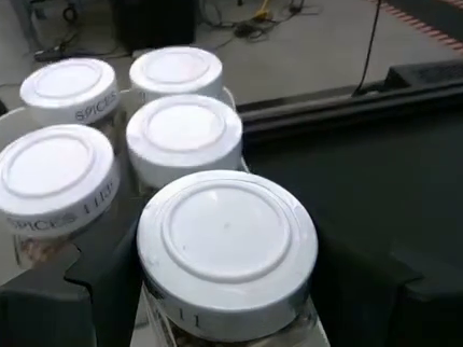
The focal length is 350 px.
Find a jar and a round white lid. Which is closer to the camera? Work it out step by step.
Jar: pixel (227, 235), depth ≈ 8.7 cm
Round white lid: pixel (174, 70), depth ≈ 15.9 cm
Compare the depths: 8.7 < 15.9
Closer to the camera: jar
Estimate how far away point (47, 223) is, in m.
0.116
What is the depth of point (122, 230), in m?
0.081
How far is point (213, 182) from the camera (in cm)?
9.9
